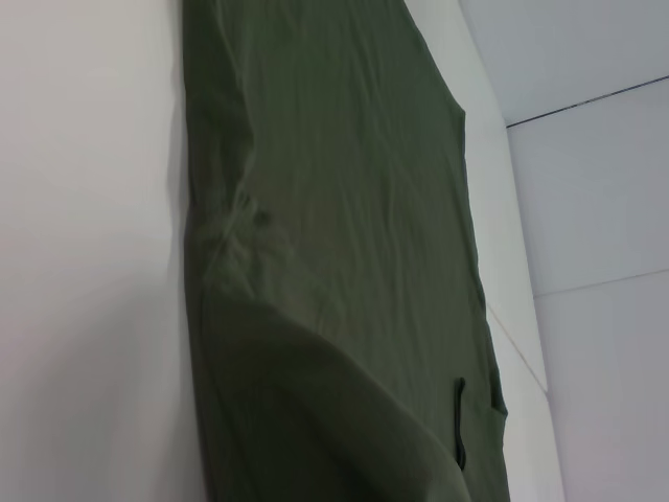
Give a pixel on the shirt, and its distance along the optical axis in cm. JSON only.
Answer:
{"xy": [335, 209], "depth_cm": 39.0}

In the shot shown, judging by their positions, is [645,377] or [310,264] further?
[645,377]

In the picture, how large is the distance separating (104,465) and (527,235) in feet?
3.59

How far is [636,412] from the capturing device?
957 mm

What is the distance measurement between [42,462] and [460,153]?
67.4 centimetres

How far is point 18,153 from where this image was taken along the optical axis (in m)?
0.19

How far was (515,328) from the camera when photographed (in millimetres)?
886

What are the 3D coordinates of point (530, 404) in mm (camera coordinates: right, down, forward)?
(272, 200, 859)

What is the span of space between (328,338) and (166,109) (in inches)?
5.77

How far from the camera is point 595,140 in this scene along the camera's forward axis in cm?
121.4

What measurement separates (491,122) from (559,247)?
0.835ft

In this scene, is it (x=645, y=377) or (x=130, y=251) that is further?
(x=645, y=377)

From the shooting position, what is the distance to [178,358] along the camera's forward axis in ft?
0.75

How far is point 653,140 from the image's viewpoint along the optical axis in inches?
45.61

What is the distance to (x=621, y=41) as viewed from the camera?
1135 mm

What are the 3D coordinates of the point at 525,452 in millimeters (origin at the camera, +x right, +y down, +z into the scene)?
(230, 230, 748)

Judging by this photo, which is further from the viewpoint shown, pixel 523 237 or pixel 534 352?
pixel 523 237

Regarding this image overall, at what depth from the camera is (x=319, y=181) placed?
379 millimetres
